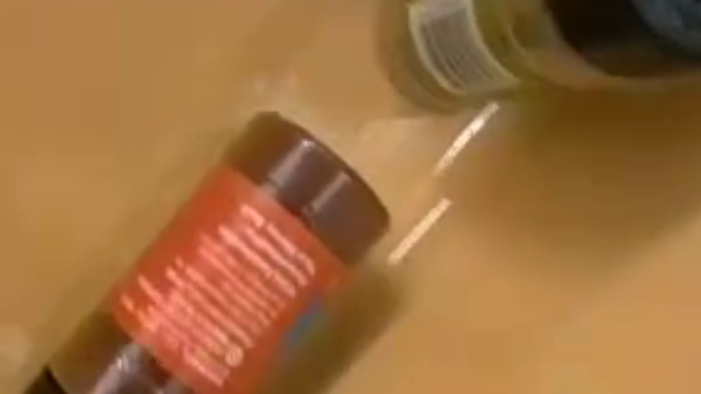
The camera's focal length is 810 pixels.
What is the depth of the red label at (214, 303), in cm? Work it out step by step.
Physical size: about 4.5 cm
Opposite edges: (165, 365), (289, 210)
Size in the image = sqrt((289 - 165)^2 + (365 - 210)^2) = 198 px
Depth = focal length * physical size / size in the image = 810 * 4.5 / 198 = 18.4 cm
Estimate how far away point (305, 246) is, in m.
0.185
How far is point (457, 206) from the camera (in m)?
0.223
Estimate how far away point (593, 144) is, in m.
0.195
